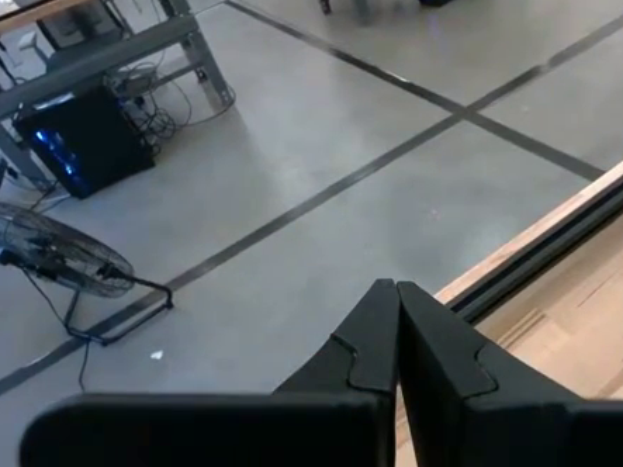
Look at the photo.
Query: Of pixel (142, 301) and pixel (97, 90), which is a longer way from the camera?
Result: Pixel (97, 90).
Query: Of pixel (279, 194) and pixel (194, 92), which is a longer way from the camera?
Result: Pixel (194, 92).
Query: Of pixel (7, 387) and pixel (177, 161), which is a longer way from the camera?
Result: Pixel (177, 161).
